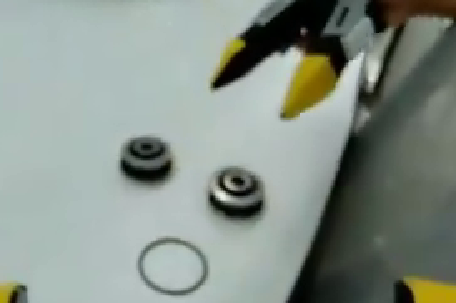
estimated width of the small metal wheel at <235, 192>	41 mm.
